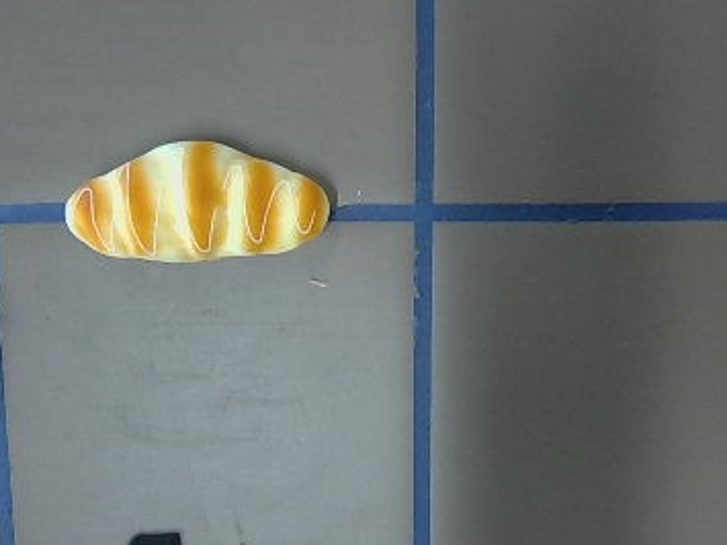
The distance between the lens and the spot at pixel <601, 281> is 525 mm.
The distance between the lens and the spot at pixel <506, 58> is 513 mm.
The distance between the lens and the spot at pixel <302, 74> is 522 mm.
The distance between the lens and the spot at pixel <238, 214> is 518 mm.
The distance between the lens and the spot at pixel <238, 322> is 542 mm.
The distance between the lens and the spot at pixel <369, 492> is 549 mm.
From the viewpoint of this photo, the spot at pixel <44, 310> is 548 mm away.
